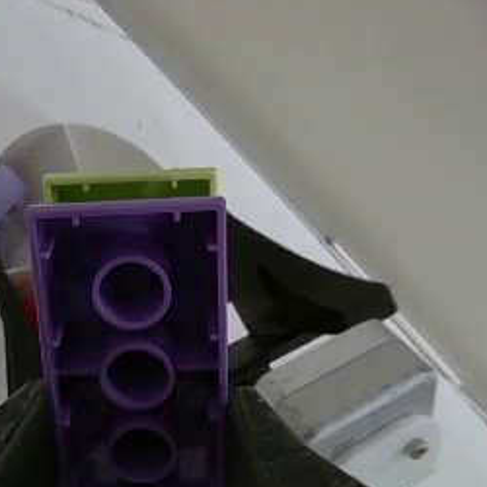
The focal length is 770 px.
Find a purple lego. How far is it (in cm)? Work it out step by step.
Pixel: (131, 277)
Opposite edges: (45, 366), (226, 359)
Size in pixels = √((226 − 45)² + (366 − 359)²) = 181 px
True size ≈ 3.1 cm
Distance from the camera = focal length × true size ÷ size in pixels = 770 × 3.1 ÷ 181 = 13.2 cm
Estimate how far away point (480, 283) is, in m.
0.701
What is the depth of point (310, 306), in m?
0.267
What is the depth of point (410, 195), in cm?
65.6
